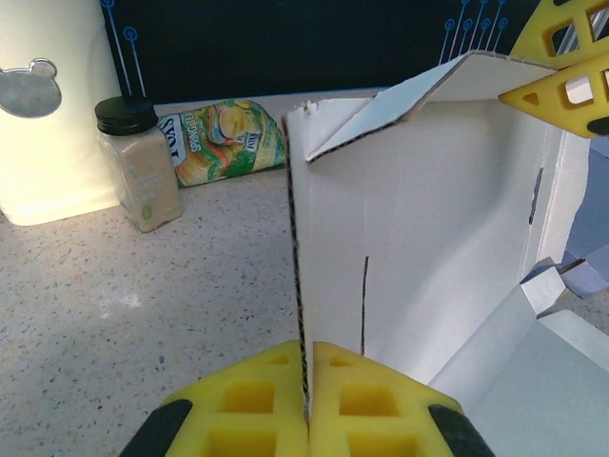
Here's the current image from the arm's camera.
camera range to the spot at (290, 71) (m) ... 0.59
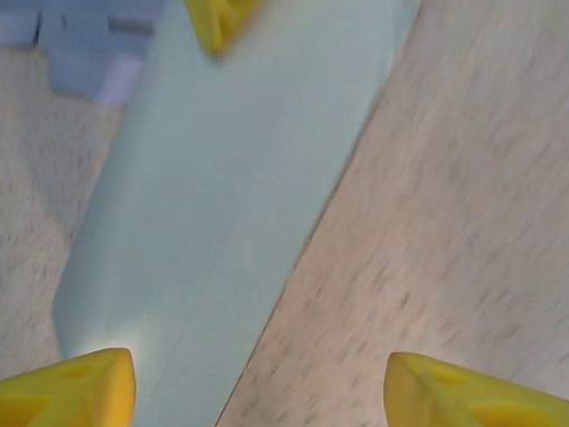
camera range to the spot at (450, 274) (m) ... 0.24
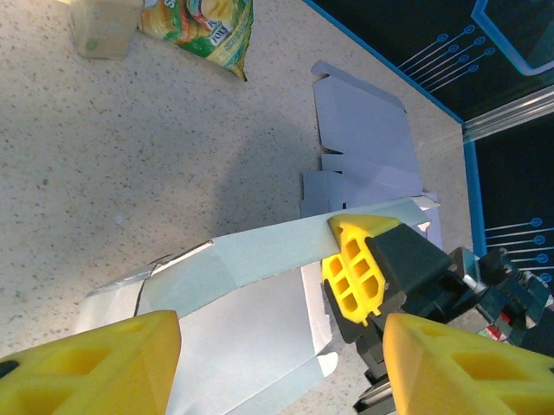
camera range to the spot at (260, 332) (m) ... 0.36
